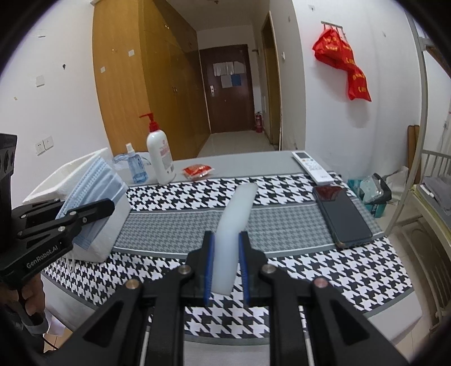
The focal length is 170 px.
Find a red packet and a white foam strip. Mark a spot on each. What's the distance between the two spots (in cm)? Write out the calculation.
Red packet: pixel (197, 170), depth ~ 44.5 cm
White foam strip: pixel (237, 214), depth ~ 13.3 cm
Gap across the image ~ 11.0 cm
Depth gap = 44.5 - 13.3 = 31.2 cm
Total distance = sqrt(gap across the image**2 + depth gap**2) = sqrt(11.0**2 + 31.2**2) = 33.1 cm
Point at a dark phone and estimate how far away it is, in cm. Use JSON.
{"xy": [344, 214], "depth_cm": 25.7}
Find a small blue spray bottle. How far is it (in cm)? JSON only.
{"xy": [137, 166], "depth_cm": 46.8}
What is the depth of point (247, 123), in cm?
367.7
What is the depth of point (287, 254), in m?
0.230
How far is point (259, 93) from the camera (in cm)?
327.5
